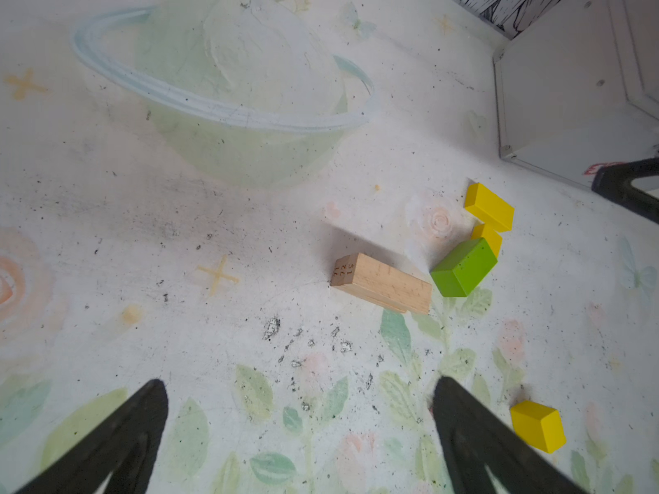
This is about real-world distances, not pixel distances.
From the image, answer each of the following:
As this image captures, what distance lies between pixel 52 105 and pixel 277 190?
0.175m

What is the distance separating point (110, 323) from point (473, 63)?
50.8cm

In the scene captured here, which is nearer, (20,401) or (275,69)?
(20,401)

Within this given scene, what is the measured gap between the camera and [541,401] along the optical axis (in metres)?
0.351

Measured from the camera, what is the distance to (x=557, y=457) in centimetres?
34.8

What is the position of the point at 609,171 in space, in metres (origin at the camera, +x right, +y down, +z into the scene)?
(0.183, -0.047, 0.202)

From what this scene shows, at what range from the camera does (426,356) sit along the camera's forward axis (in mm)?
290

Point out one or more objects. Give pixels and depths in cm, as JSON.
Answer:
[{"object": "green bar", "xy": [465, 266], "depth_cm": 29.0}]

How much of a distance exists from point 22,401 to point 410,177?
0.359 m

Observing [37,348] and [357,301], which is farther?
[357,301]

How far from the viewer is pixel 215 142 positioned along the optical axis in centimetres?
22.8

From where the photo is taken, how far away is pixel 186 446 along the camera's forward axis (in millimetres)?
189

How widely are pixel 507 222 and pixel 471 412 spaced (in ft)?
1.075

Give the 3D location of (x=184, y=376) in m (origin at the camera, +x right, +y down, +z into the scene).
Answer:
(-0.105, 0.088, 0.194)

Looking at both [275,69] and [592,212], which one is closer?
[275,69]

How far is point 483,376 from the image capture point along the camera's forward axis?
31.8 centimetres

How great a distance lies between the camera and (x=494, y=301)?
0.344 metres

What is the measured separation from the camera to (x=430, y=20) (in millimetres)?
378
